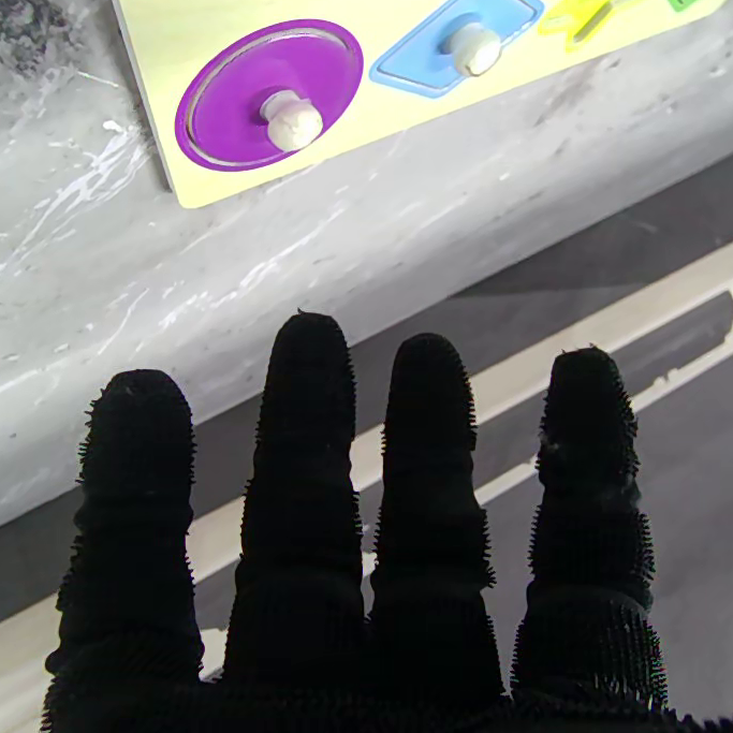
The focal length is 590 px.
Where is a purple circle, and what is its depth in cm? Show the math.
Pixel: (296, 57)
Endpoints: (185, 154), (351, 36)
Span in pixels = sqrt((351 - 185)**2 + (154 - 36)**2) = 204 px
Actual span ~ 4.9 cm
Distance = focal length * actual span / span in pixels = 590 * 4.9 / 204 = 14.2 cm
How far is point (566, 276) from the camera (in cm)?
55.9
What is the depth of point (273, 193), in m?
0.195
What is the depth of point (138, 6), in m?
0.101
